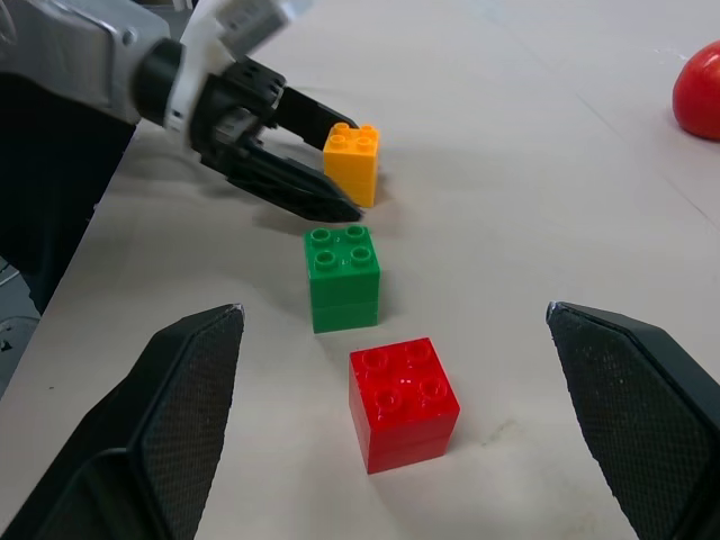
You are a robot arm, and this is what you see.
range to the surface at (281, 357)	20.1 cm.
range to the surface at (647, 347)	7.2 cm.
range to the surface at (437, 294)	22.7 cm.
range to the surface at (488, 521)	15.4 cm.
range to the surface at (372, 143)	25.2 cm.
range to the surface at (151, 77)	23.3 cm.
